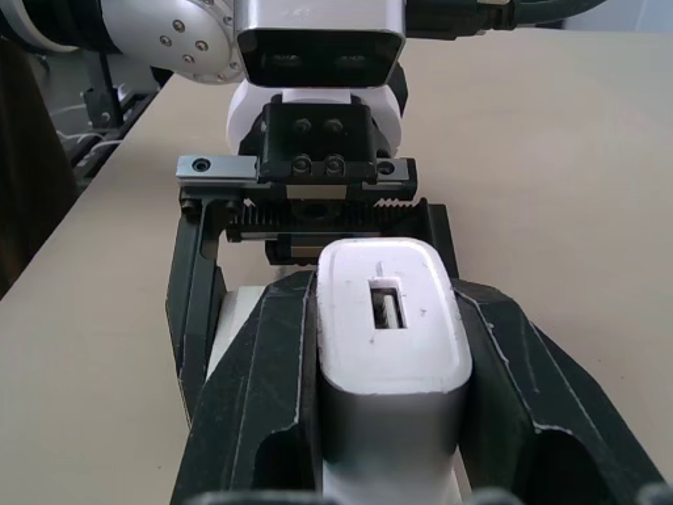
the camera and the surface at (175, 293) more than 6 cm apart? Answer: yep
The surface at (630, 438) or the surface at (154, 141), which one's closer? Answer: the surface at (630, 438)
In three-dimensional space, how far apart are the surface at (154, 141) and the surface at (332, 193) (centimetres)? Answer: 23 cm
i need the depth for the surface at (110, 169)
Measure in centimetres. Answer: 31 cm
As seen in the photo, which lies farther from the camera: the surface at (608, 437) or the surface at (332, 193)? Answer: the surface at (332, 193)
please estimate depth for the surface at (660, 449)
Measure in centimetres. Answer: 15 cm
